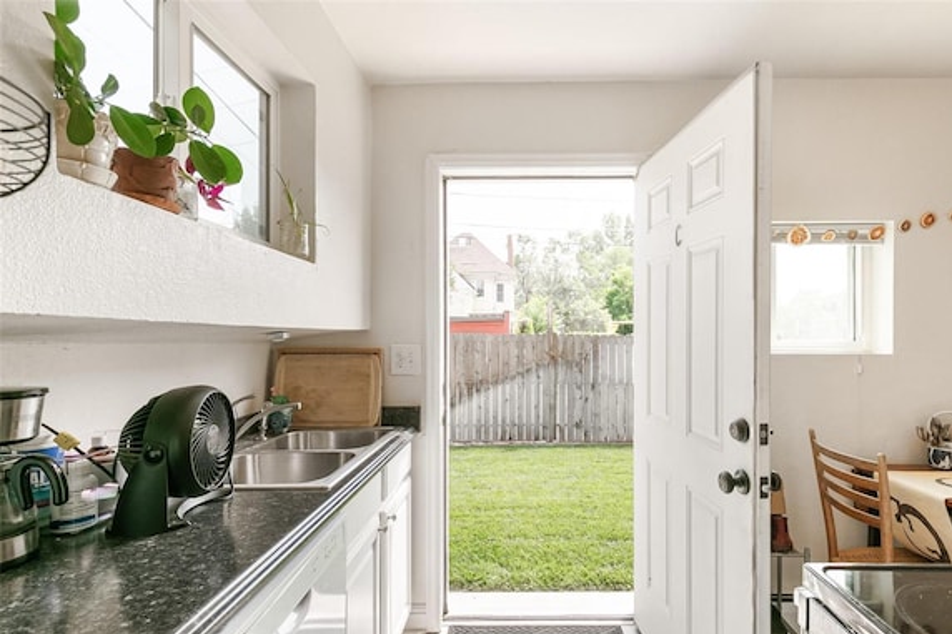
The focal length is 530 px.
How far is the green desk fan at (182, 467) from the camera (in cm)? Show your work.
Endpoints: (171, 389), (171, 530)
Physical size: about 26.7 cm
Size in pixels = 530 - 389 = 141 px
Distance from the camera = focal length * physical size / size in pixels = 530 * 26.7 / 141 = 100.4 cm
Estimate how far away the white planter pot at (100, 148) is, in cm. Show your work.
Endpoints: (56, 100), (111, 188)
Physical size: about 17.0 cm
Size in pixels = sqrt((111 - 56)^2 + (188 - 100)^2) = 104 px
Distance from the camera = focal length * physical size / size in pixels = 530 * 17.0 / 104 = 86.6 cm
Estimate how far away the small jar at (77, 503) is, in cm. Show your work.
Endpoints: (75, 459), (74, 533)
Physical size: about 14.2 cm
Size in pixels = sqrt((75 - 74)^2 + (533 - 459)^2) = 74 px
Distance from the camera = focal length * physical size / size in pixels = 530 * 14.2 / 74 = 101.7 cm
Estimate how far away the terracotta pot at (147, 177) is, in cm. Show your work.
Endpoints: (113, 186), (178, 186)
Physical size: about 11.9 cm
Size in pixels = 178 - 113 = 65 px
Distance from the camera = focal length * physical size / size in pixels = 530 * 11.9 / 65 = 97.0 cm
